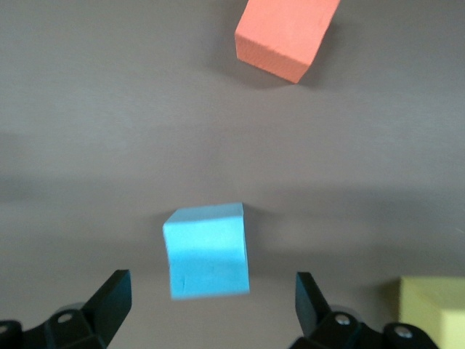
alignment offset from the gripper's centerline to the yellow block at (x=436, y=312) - 7 inches to the right, 2 inches down
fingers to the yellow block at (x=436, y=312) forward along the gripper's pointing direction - 2 inches
